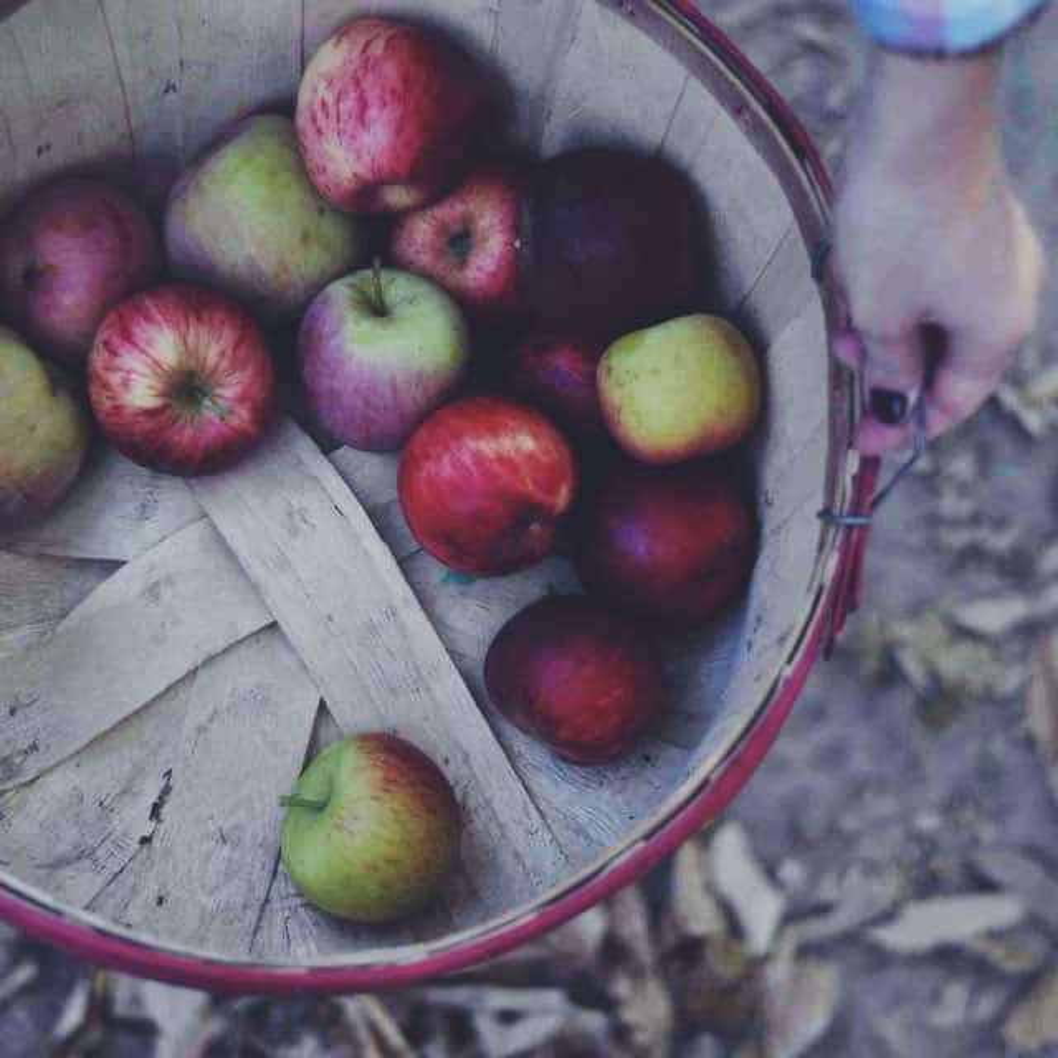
measured depth of the red apple located at column 386, row 116 (centimetres):
79
depth to the apple located at column 258, row 222 (centimetres):
81
depth of the surface at column 75, row 248 (centimetres):
81
real distance the apple located at column 258, row 222 to the red apple located at column 386, row 116 (centimetres):
7
